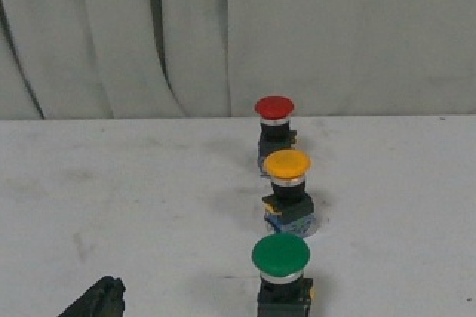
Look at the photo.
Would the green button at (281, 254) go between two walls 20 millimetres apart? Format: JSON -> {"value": false}
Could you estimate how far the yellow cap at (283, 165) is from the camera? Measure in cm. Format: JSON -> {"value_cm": 48}
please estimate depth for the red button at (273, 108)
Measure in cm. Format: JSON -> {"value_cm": 57}
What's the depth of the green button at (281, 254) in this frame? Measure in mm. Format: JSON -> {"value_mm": 385}
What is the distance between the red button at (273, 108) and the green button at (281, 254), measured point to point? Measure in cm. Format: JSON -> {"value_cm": 21}
